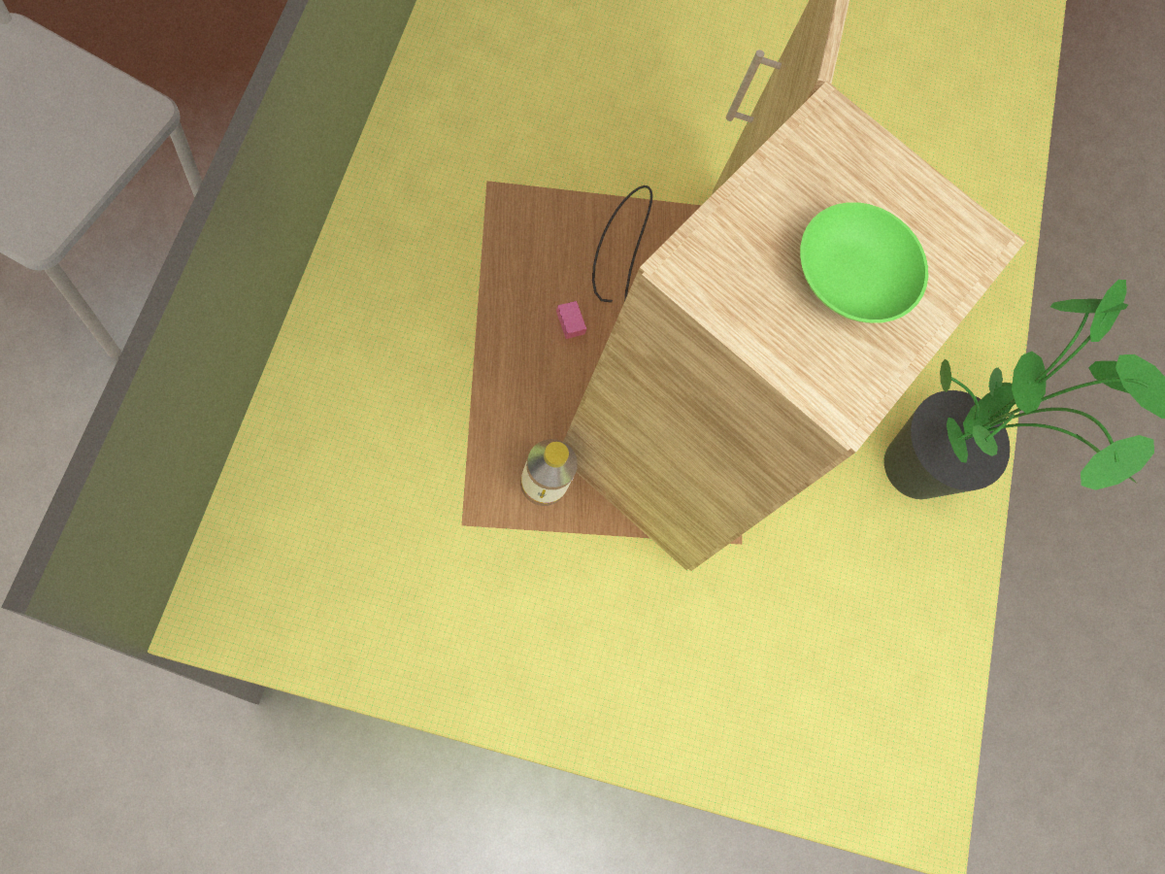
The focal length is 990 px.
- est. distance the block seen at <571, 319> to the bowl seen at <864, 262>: 0.59 meters
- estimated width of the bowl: 0.12 meters
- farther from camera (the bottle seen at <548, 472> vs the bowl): The bottle
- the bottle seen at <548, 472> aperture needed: 0.06 meters
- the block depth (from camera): 1.42 meters
